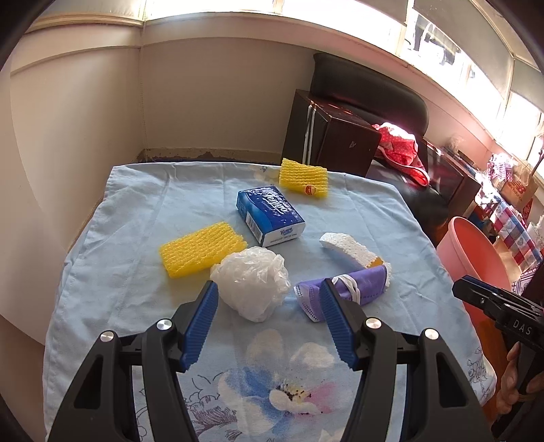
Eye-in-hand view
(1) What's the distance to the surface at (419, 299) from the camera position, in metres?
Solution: Depth: 0.206 m.
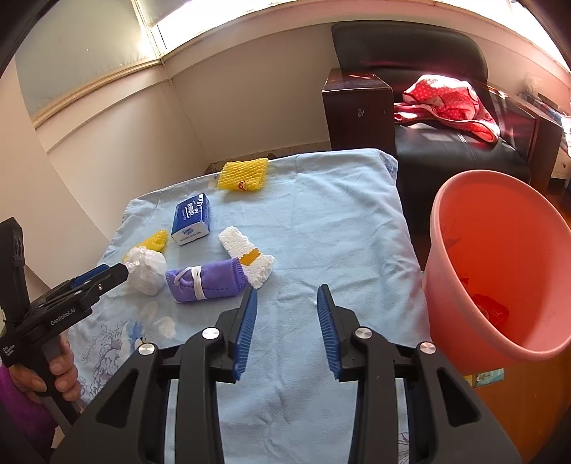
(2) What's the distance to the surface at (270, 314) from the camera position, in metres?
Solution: Depth: 0.191 m.
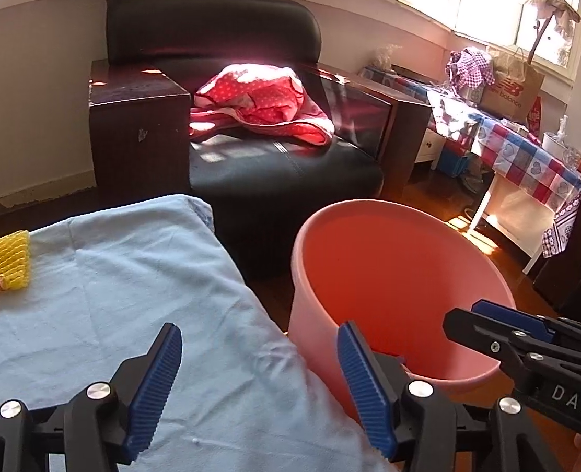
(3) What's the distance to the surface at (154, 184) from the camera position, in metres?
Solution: Depth: 0.561 m.
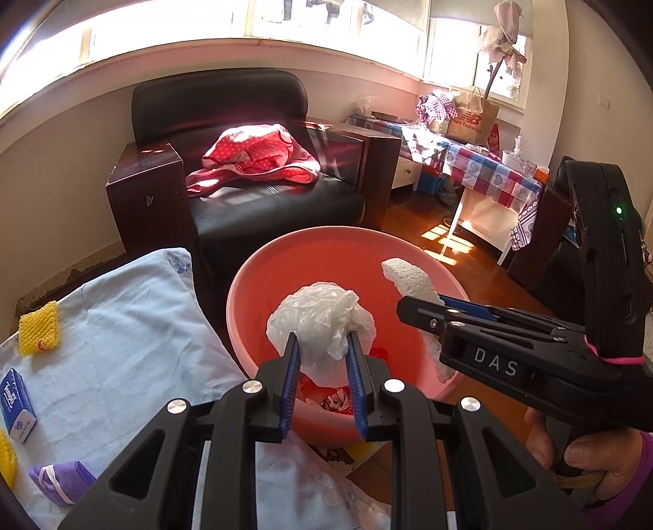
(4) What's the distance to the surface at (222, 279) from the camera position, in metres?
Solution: Depth: 0.626 m.
